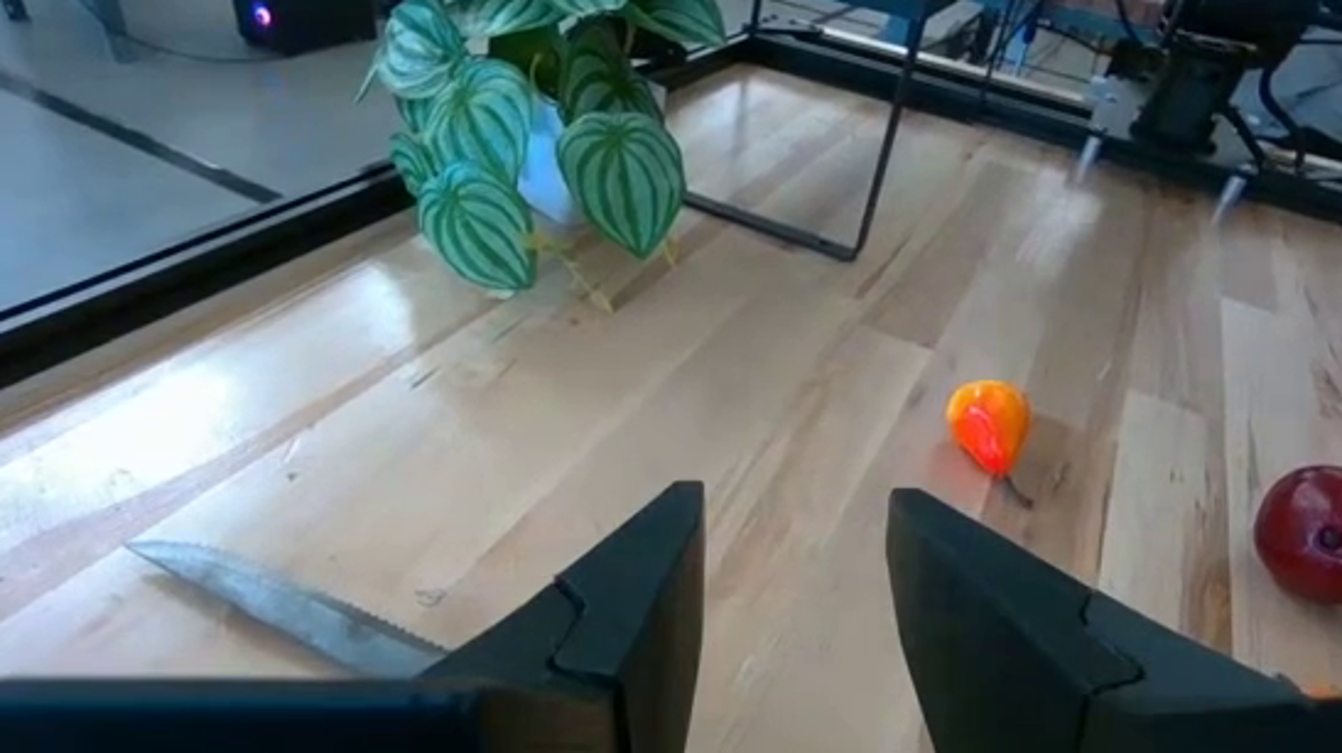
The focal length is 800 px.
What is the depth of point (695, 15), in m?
0.365
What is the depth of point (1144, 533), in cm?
29.7
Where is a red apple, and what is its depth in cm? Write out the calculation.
Pixel: (1340, 523)
Edges: (1340, 469), (1340, 604)
Size in pixels = 604 - 469 = 135 px
Actual size ≈ 4.5 cm
Depth = focal length * actual size / size in pixels = 800 * 4.5 / 135 = 26.7 cm
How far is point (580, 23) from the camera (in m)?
0.359
